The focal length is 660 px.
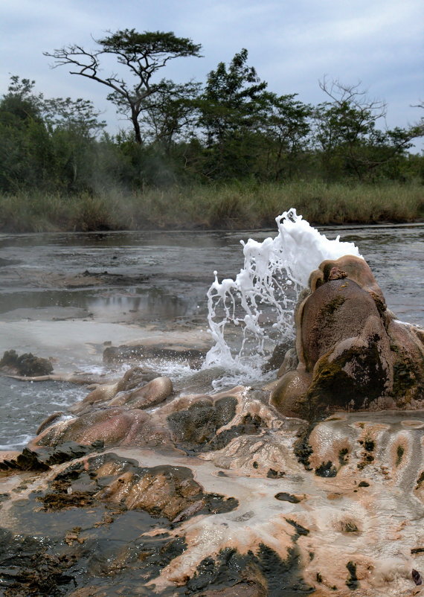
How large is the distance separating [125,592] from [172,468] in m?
0.74

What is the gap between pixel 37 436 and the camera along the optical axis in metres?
3.17

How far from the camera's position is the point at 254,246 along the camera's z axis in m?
4.11

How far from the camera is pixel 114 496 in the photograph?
244 centimetres

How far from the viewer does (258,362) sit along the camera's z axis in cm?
412

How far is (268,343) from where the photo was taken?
4.96 m

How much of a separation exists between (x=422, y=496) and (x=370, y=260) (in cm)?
821

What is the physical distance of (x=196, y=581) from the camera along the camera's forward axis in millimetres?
1869

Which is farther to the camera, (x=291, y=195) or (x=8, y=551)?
(x=291, y=195)

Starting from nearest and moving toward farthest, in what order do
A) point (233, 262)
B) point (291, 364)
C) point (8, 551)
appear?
point (8, 551)
point (291, 364)
point (233, 262)

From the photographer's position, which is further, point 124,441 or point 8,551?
point 124,441

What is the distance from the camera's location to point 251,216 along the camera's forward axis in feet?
56.6

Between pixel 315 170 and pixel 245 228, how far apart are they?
1314 centimetres

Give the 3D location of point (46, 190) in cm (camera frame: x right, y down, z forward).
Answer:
(-498, -324, 1994)

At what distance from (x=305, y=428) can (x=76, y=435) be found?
104cm

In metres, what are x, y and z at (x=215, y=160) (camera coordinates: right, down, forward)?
(0.14, -5.61, 26.92)

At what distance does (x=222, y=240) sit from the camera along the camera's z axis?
13711 millimetres

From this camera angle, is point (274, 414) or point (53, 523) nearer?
point (53, 523)

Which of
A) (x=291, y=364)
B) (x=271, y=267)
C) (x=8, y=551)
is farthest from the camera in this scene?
(x=271, y=267)

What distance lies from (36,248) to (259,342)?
26.7 ft

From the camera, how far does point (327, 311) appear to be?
3078mm

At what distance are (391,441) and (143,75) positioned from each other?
25598mm

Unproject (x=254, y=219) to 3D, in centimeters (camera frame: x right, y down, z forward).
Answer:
(111, -204, 1723)
